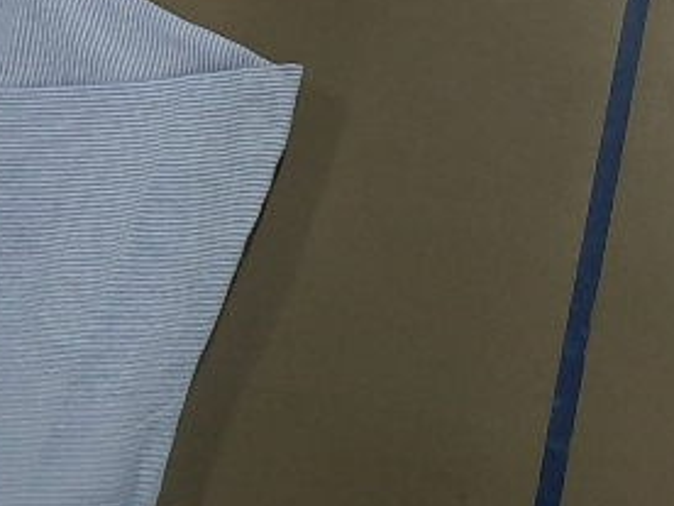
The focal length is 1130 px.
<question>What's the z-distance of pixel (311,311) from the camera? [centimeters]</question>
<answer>Close to 48.1 cm.</answer>
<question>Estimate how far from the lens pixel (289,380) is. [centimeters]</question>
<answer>It's roughly 47.6 cm from the lens.</answer>
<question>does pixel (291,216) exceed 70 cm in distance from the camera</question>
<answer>no</answer>
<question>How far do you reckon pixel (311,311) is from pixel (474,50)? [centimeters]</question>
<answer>Approximately 13.5 cm.</answer>
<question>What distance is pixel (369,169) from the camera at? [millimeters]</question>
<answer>About 490 mm from the camera.</answer>
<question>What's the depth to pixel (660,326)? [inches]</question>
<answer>About 18.0 in from the camera.</answer>
